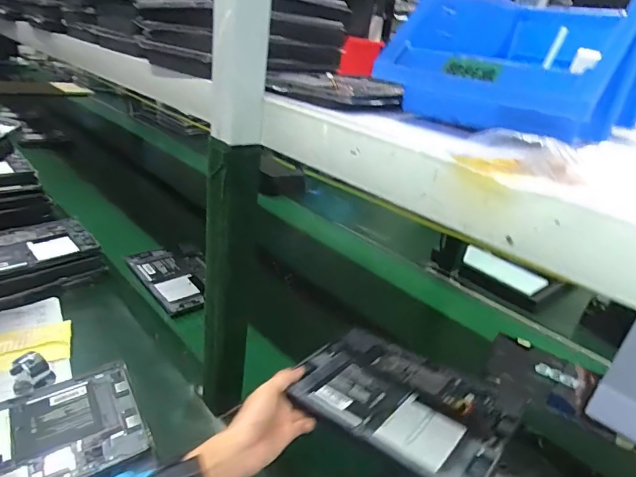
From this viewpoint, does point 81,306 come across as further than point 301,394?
Yes

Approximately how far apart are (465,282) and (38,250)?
3.365 feet

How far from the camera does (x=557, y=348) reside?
3.090 ft

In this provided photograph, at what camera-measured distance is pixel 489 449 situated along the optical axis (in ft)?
1.405

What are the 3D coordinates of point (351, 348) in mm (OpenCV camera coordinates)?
(49, 157, 606)

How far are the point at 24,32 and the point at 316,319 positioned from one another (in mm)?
1238

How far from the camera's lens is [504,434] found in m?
0.443

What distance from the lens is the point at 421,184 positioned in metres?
0.330

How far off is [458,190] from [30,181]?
3.904 ft

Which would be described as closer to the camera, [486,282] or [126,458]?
[126,458]

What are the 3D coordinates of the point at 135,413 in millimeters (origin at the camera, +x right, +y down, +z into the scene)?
(-253, 243, 590)

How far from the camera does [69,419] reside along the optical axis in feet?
1.895

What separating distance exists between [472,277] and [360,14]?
0.693 metres

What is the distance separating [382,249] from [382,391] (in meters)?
0.787

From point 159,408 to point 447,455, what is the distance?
0.449m

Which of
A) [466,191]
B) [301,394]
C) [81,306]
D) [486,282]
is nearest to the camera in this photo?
[466,191]

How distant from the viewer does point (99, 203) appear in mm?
1678

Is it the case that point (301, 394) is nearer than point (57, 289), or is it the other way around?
point (301, 394)

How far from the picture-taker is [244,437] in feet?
1.500

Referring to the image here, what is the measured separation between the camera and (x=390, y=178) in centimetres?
35.6

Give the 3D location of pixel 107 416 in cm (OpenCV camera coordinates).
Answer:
(-28.7, 24.3, 58.3)

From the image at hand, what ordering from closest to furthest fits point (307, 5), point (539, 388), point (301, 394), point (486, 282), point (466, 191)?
point (466, 191)
point (301, 394)
point (307, 5)
point (539, 388)
point (486, 282)

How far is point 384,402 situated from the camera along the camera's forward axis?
1.616ft
